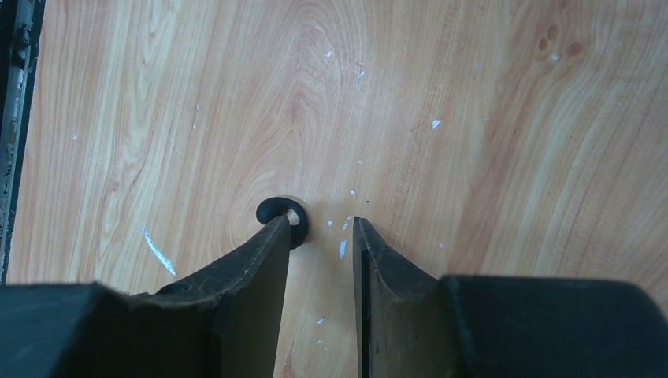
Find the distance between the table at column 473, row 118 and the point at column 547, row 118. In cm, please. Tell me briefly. 2.8 cm or so.
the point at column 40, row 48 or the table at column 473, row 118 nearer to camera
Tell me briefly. The table at column 473, row 118 is closest.
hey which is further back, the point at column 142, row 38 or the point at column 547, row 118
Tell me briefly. The point at column 142, row 38 sits farther back.
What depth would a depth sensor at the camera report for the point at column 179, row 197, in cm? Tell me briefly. The point at column 179, row 197 sits about 18.3 cm away.
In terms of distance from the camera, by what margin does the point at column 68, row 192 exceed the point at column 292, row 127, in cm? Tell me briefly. My estimate is 4.0 cm.
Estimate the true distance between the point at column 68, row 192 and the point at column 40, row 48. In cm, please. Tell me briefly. Best guess: 8.9 cm.
